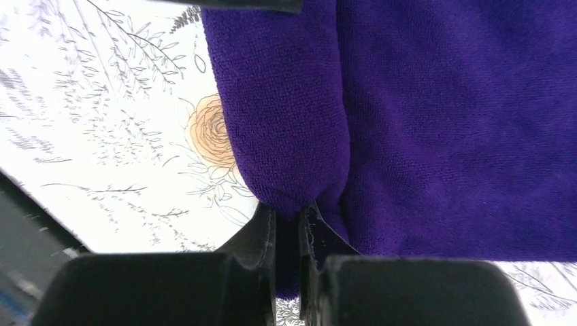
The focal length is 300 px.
Input: From where the camera stands, is point (399, 230) or point (328, 102) closer?
Output: Point (328, 102) is in front.
Input: Point (118, 151) is how far from point (520, 173)? A rough figure will do.
Output: That's roughly 21 cm.
Input: Report the depth value at point (386, 151). A rough figure will do.
Output: Estimated at 14 cm.
Input: Estimate how far from the lens point (524, 216) is. A rough figure will do.
Output: Estimated at 15 cm.
Input: Let me check the distance from point (399, 230) to point (524, 216). A rough figure will do.
Output: Straight line: 6 cm.
Input: Quick one: depth of point (155, 183)? A rough figure will do.
Output: The camera is 17 cm from point (155, 183).
Input: 7 cm: is point (118, 151) farther than that from the camera? True or false?
Output: true
Input: At what distance from the camera does point (520, 173) appear? A rough figure will do.
Output: Roughly 14 cm.
